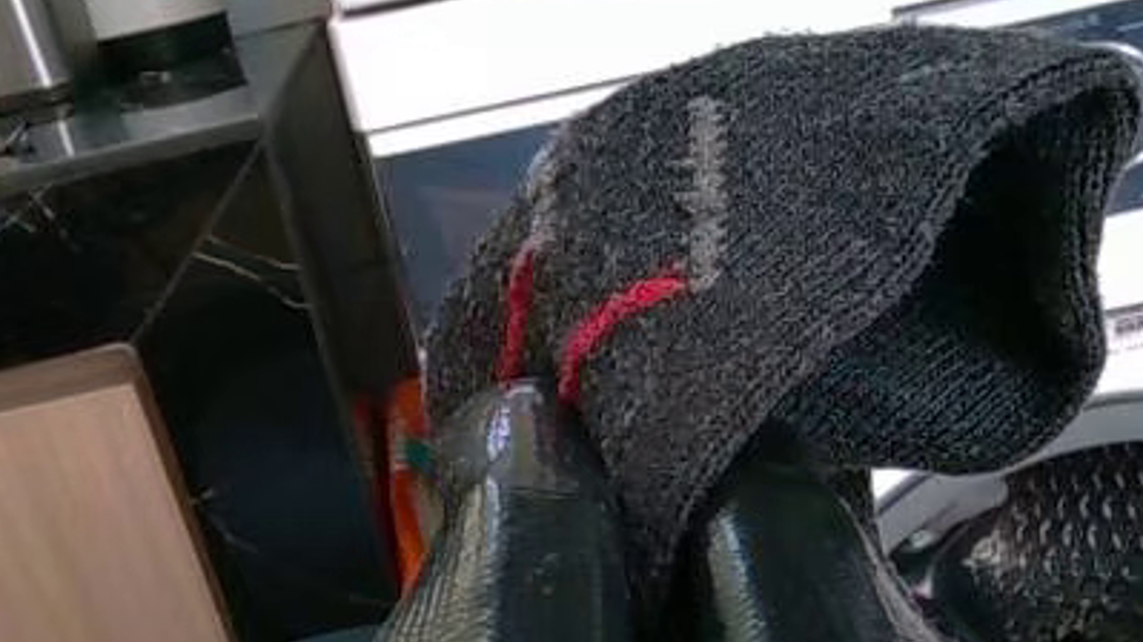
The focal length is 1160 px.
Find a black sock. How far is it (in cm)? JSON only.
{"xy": [820, 227], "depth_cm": 8.3}
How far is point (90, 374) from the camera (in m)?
0.597
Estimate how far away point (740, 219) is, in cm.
8.7
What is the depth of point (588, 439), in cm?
8.6
